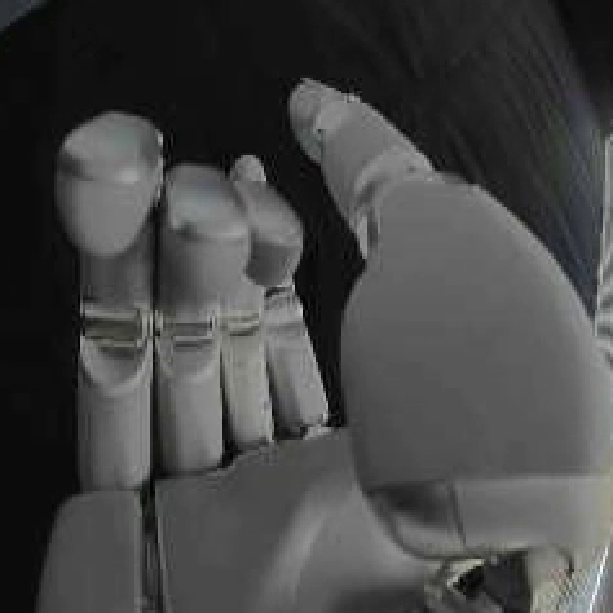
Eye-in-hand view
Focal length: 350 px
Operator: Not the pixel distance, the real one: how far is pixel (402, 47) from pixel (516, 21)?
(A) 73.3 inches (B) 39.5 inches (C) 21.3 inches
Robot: B
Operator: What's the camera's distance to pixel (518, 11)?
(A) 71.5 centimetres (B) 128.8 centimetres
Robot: B
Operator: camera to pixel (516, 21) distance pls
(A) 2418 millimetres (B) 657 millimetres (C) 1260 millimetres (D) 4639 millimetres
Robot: C
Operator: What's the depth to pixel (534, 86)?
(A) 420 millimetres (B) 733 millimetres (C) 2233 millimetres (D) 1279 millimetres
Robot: D
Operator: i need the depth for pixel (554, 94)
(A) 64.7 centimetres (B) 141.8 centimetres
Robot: B
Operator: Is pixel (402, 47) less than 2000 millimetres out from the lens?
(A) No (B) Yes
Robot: B
